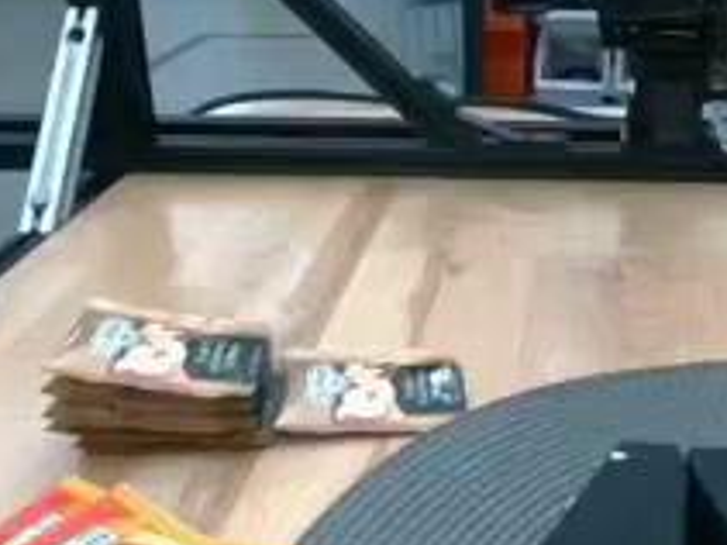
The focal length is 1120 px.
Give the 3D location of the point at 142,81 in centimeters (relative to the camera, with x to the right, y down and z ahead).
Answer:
(-13.3, -12.0, 74.3)

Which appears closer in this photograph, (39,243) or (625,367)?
(625,367)

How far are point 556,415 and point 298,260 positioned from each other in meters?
0.215

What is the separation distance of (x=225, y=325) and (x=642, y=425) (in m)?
0.176

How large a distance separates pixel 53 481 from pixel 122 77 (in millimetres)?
359

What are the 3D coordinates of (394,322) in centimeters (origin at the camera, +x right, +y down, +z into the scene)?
(1.7, 2.4, 54.0)

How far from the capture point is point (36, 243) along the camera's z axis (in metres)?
0.662

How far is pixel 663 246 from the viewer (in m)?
0.603

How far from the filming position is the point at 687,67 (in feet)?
2.220

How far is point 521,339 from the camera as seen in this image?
0.515m

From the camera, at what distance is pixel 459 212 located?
0.670 m

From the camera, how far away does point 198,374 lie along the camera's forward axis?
0.447 m

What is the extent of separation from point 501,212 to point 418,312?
14.1cm

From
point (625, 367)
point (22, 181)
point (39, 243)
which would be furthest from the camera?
point (22, 181)

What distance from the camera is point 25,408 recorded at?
0.488 meters

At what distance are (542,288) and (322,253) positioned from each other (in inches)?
4.95

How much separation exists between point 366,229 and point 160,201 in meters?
0.137

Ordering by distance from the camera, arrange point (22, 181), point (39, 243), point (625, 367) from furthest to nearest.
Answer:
point (22, 181) → point (39, 243) → point (625, 367)

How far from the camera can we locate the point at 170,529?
1.207 feet

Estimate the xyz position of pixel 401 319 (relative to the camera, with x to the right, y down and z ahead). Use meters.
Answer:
(0.020, 0.022, 0.543)

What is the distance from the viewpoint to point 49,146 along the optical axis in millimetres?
692
